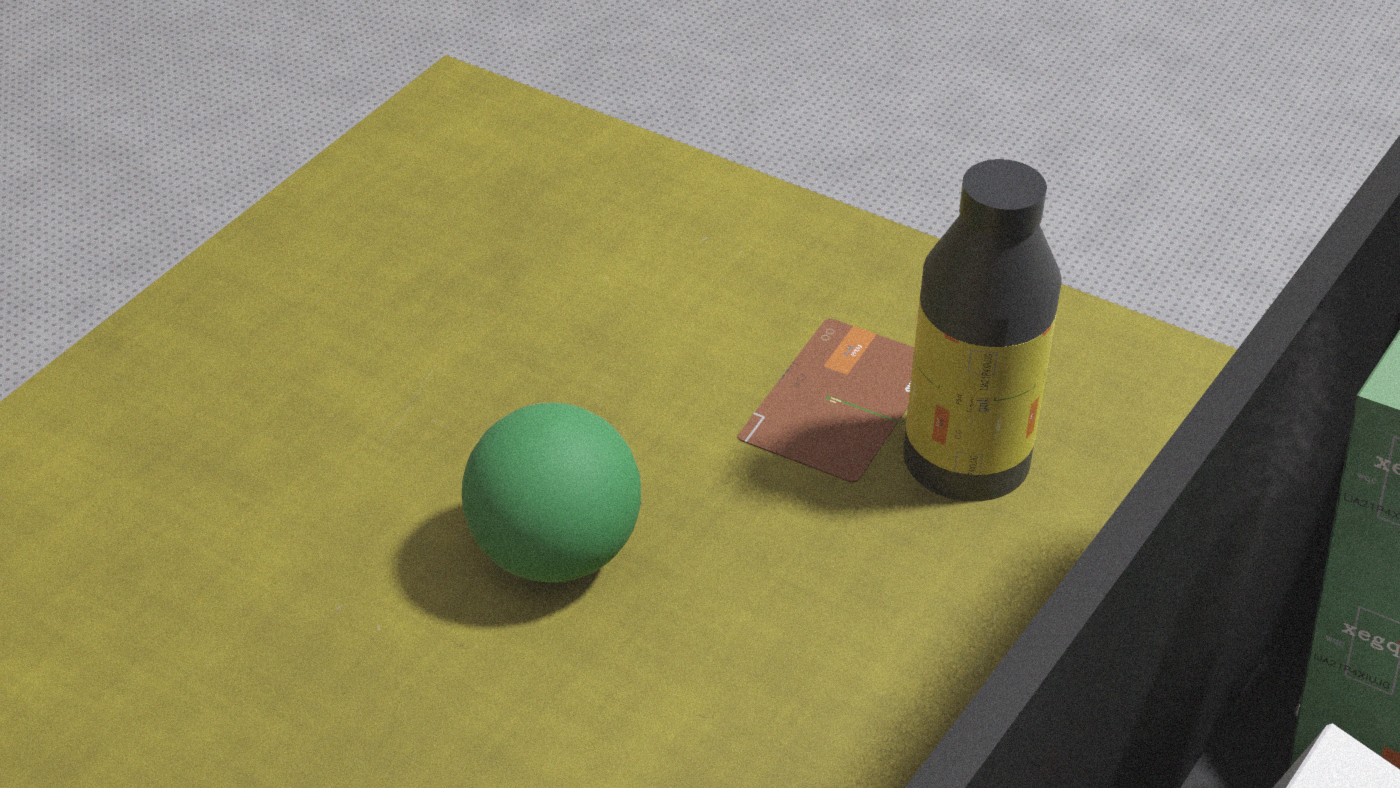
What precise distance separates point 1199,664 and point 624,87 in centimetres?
184.0

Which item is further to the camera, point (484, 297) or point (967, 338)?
point (484, 297)

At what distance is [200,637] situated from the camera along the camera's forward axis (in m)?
0.742

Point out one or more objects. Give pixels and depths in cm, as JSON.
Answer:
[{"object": "bottle", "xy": [983, 338], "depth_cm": 73.9}]

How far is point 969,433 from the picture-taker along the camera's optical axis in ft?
2.533

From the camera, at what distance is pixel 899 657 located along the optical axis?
0.738m

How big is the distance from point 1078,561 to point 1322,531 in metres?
0.291

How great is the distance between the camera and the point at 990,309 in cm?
73.2

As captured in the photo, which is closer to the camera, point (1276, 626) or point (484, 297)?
point (1276, 626)

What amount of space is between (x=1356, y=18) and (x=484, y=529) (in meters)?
2.063

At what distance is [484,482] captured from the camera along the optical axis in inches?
28.64

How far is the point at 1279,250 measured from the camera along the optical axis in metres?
2.176

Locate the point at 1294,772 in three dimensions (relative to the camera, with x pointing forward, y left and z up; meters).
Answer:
(0.482, -0.142, -0.090)

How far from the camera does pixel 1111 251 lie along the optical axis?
217.2 centimetres

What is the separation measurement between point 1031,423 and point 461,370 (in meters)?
0.240

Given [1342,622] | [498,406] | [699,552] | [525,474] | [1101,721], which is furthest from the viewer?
[498,406]

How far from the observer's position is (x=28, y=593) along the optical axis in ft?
2.484

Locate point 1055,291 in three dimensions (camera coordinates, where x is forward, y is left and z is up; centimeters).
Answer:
(74.2, -13.0, 3.8)
